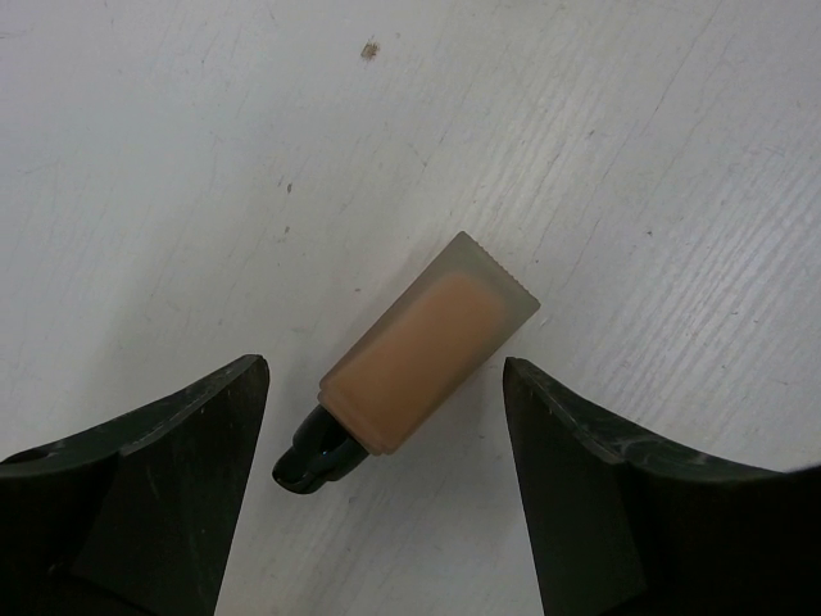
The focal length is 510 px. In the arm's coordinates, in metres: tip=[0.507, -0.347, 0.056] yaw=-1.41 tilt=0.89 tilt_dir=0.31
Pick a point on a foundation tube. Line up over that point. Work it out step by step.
Foundation tube: pixel (423, 344)
Going straight down, the gripper lands at: (382, 369)
Offset right in the image ~ 0.012 m
Offset up in the image ~ 0.007 m
Image right, in the arm's axes = (cos(yaw), sin(yaw)) = (cos(-1.41), sin(-1.41)) = (0.160, -0.987)
Image up, in the arm's axes = (-sin(yaw), cos(yaw)) = (0.987, 0.160)
Move = offset right * image right + offset up * image up = 0.012 * (0.160, -0.987) + 0.007 * (0.987, 0.160) = (0.009, -0.011) m
Goal = tip + move = (0.507, -0.347) + (0.009, -0.011) = (0.516, -0.358) m
Distance to move = sqrt(0.009**2 + (-0.011)**2) = 0.014 m
Lined up before the move (within 0.02 m)? 0.014 < 0.02, so yes
